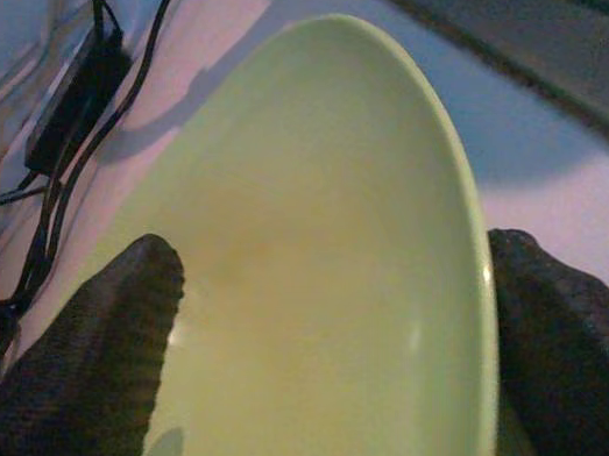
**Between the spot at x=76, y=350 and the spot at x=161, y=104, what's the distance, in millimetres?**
263 mm

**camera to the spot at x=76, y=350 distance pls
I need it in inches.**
2.6 in

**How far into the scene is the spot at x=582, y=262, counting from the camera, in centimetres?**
9.6 cm

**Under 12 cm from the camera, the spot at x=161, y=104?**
No

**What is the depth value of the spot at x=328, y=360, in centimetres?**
11.7 cm

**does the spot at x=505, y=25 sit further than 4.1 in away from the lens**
Yes

